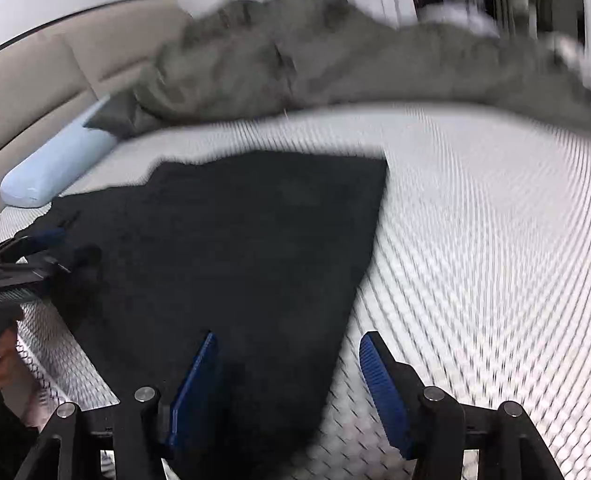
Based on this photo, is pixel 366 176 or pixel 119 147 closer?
pixel 366 176

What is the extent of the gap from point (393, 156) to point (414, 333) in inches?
9.51

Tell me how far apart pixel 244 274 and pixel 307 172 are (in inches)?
5.16

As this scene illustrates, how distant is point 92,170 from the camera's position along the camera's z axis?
0.683 metres

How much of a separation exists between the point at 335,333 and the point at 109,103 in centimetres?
105.2

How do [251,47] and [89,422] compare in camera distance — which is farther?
[251,47]

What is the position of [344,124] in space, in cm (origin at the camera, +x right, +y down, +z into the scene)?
(8.3, -19.5, 45.3)

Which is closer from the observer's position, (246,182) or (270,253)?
(270,253)

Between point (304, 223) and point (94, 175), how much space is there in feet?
2.272

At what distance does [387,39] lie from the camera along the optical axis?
540mm

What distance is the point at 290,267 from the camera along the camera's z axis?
0.651ft

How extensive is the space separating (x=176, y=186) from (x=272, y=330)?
21.3 centimetres

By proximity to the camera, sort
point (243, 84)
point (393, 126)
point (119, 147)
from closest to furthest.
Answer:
point (393, 126) → point (243, 84) → point (119, 147)

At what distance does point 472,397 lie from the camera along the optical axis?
122 millimetres

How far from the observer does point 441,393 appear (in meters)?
0.070

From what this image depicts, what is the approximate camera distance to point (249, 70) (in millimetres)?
590

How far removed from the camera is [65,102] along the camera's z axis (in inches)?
36.43

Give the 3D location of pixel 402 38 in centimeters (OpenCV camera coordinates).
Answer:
(26.2, -49.7, 53.8)

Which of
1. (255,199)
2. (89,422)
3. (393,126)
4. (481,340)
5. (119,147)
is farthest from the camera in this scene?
(119,147)

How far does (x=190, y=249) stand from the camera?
0.756 feet

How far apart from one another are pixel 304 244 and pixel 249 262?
0.042 meters

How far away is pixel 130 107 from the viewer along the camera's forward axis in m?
0.777

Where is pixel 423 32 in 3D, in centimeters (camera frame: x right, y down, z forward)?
(33.5, -54.6, 54.7)
